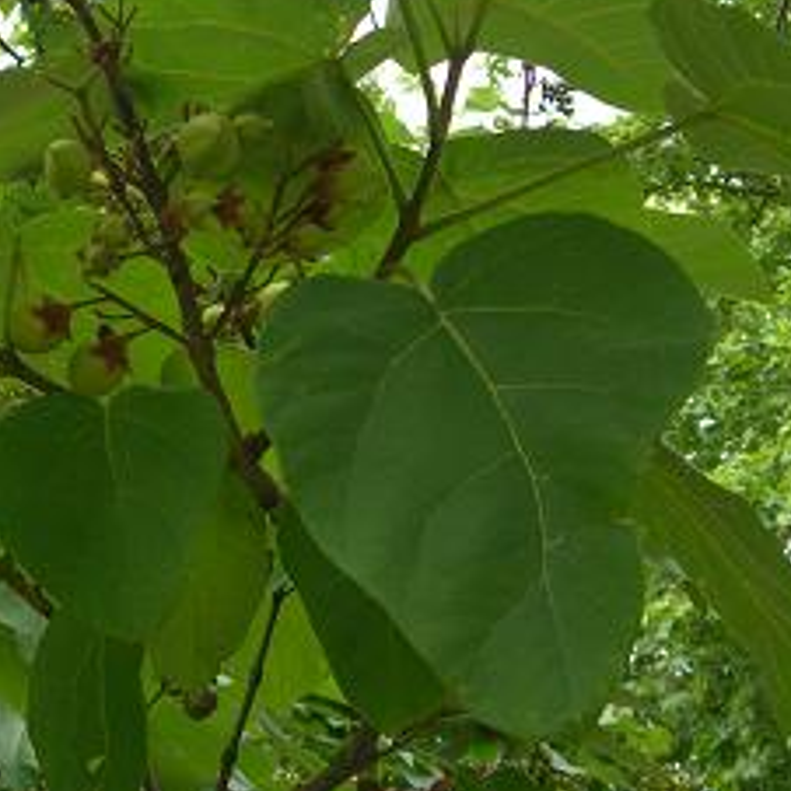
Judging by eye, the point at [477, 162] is 1.196m from the camera.
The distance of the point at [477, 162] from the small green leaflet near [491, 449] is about 0.249m.
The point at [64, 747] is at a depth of 1.228m.
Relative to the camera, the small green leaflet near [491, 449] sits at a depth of 0.968m.
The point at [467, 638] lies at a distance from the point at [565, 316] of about 0.137m.
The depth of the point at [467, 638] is 0.927m.
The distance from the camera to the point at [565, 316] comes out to 1.015m.
